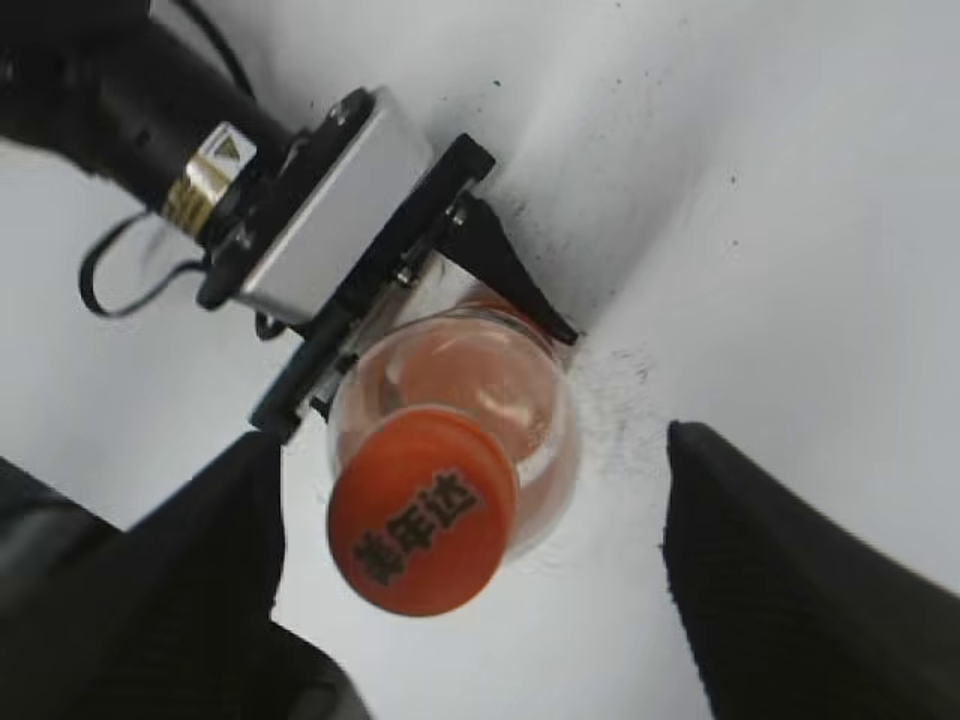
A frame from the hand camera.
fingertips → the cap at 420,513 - 1.5 cm.
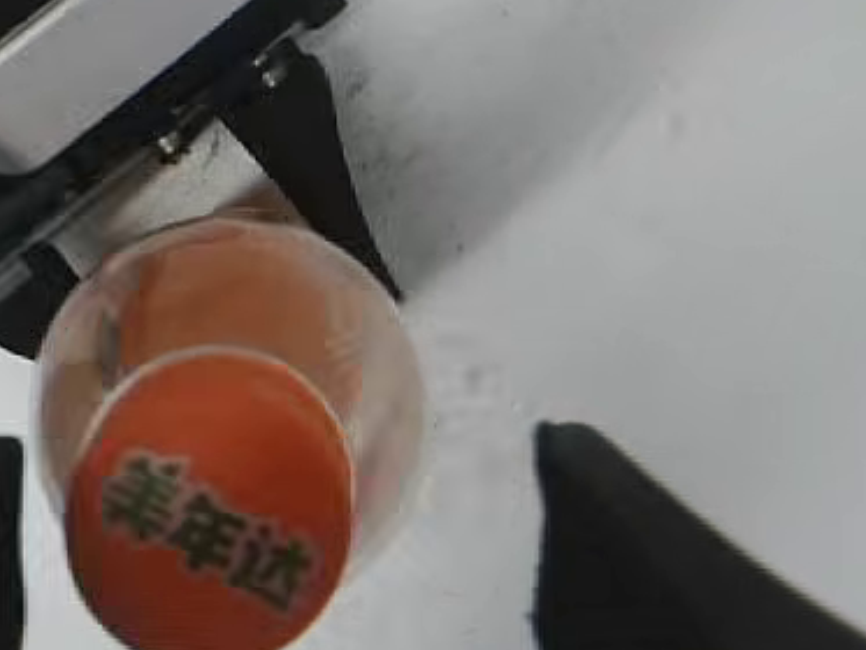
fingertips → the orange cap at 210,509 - 1.7 cm.
